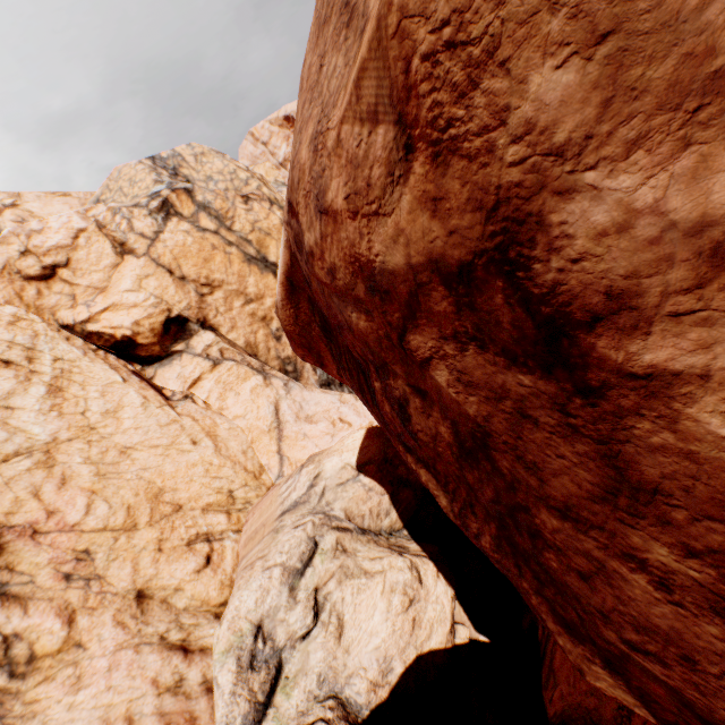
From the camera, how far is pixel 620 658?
2727 mm

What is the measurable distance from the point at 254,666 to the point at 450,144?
1118cm

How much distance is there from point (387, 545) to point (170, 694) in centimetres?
669

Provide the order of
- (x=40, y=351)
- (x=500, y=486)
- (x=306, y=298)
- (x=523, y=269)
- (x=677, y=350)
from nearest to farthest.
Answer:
(x=677, y=350) → (x=523, y=269) → (x=500, y=486) → (x=306, y=298) → (x=40, y=351)

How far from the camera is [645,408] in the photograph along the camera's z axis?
5.00 feet

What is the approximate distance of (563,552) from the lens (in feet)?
8.20

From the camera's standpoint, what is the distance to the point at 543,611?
142 inches

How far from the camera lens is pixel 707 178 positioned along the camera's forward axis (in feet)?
3.72

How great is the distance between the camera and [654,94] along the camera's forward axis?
3.78 ft

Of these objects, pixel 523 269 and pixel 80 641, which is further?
pixel 80 641

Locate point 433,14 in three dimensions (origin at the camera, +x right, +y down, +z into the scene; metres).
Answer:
(0.30, -1.46, 1.52)

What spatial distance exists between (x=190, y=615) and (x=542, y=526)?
42.4 ft

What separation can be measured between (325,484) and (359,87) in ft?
38.1

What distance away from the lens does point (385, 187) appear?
211cm

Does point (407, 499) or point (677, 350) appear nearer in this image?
point (677, 350)

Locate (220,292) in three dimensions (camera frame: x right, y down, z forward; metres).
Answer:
(-8.68, -4.26, 22.14)

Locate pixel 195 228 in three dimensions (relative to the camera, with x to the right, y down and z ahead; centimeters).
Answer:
(-1028, -826, 2231)

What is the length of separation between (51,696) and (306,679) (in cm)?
648

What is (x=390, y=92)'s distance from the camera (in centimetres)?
186

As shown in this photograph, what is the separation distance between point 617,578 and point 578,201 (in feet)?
6.94

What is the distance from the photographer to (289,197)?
373cm

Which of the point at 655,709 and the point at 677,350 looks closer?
the point at 677,350

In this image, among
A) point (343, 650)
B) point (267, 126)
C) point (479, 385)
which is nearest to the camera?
point (479, 385)
